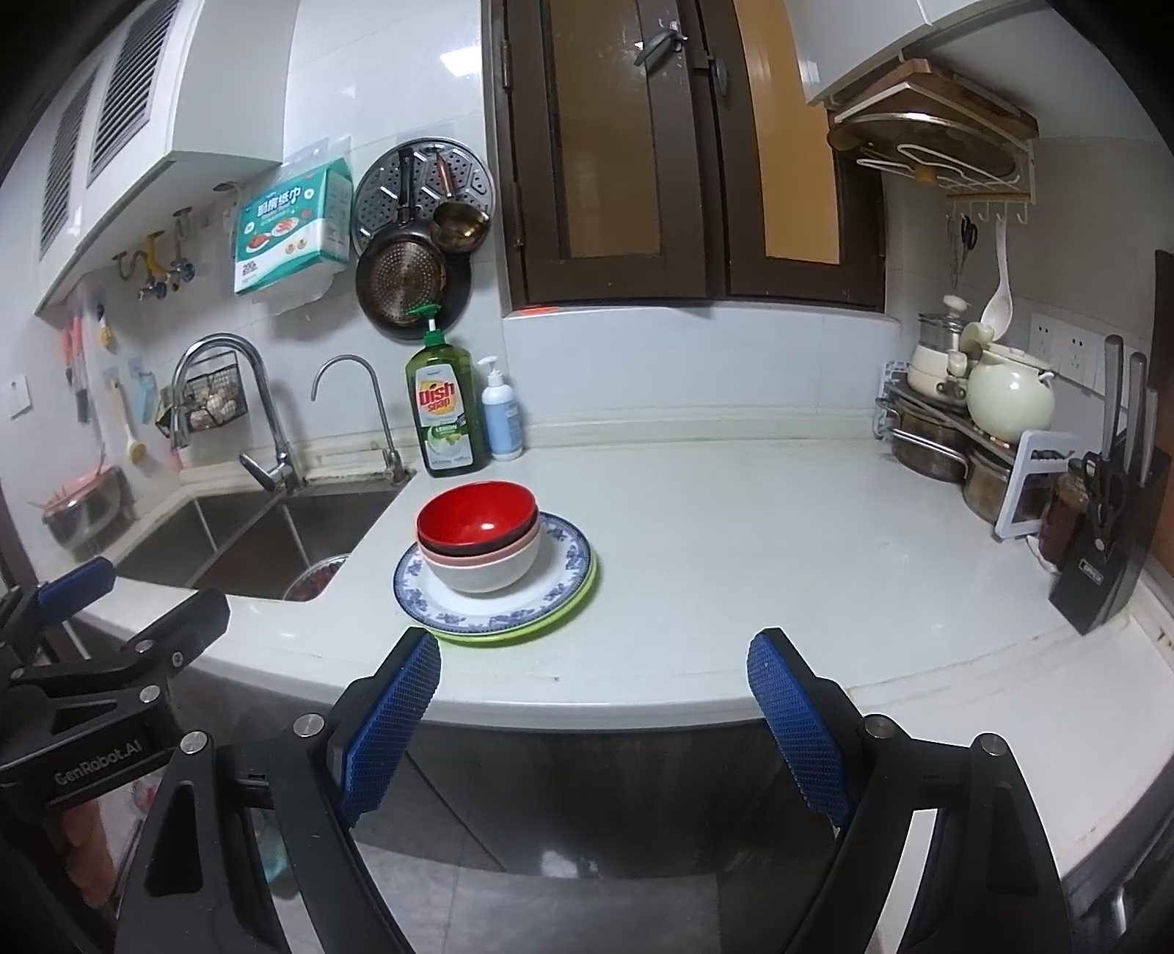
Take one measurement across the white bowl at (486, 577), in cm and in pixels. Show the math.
Physical span: about 9.8 cm
Edges: (433, 574), (535, 559)
Span in pixels = sqrt((535 - 433)^2 + (574 - 559)^2) = 103 px
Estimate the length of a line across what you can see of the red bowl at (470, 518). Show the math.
Physical span: about 12.0 cm
Edges: (416, 529), (537, 508)
Span in pixels = sqrt((537 - 416)^2 + (529 - 508)^2) = 123 px
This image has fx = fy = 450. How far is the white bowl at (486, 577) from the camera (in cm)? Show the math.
Distance from the camera = focal length * physical span / span in pixels = 450 * 9.8 / 103 = 42.8 cm
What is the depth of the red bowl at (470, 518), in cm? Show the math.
Distance from the camera = focal length * physical span / span in pixels = 450 * 12.0 / 123 = 43.9 cm
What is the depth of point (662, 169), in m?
0.56
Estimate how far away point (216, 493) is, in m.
0.82
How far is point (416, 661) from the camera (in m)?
0.10
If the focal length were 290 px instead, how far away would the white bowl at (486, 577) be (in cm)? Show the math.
Distance from the camera = focal length * physical span / span in pixels = 290 * 9.8 / 103 = 27.6 cm
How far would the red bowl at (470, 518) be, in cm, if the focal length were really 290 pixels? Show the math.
Distance from the camera = focal length * physical span / span in pixels = 290 * 12.0 / 123 = 28.3 cm
